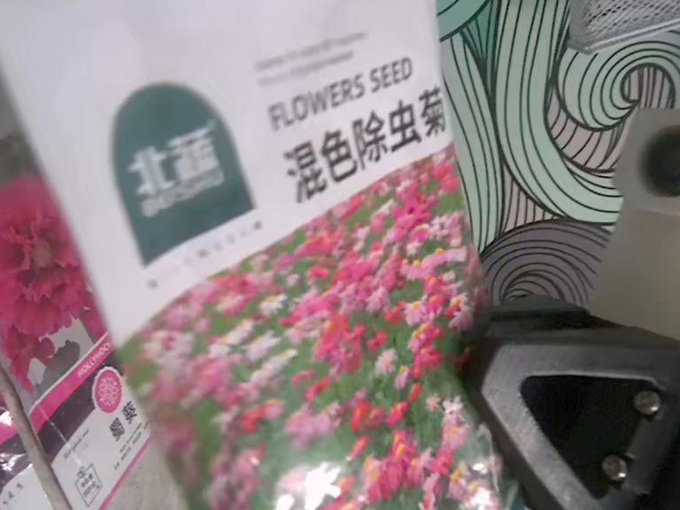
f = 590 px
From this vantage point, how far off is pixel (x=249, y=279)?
Somewhere near 0.104 metres.

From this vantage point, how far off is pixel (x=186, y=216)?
Somewhere near 0.092 metres.

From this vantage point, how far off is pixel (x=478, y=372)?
Somewhere near 0.168 metres.

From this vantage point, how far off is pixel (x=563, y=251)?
Somewhere near 0.584 metres.

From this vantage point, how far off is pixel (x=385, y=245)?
Somewhere near 0.136 metres.

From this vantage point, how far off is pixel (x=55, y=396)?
Somewhere near 0.284 metres.

